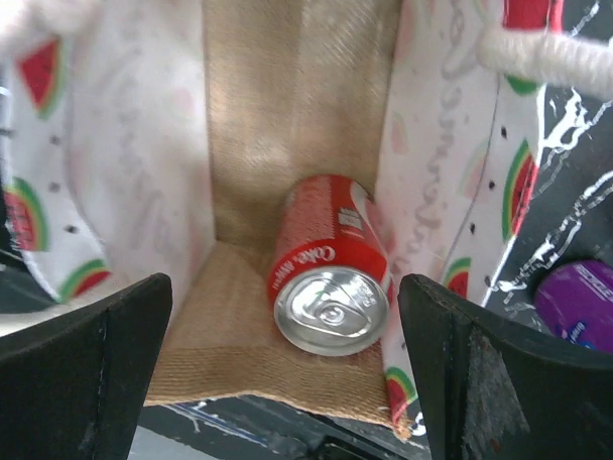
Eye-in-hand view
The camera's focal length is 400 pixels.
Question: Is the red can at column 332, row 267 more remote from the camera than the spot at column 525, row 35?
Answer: yes

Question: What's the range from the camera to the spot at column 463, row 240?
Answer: about 145 mm

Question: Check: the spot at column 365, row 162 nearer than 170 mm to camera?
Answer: no

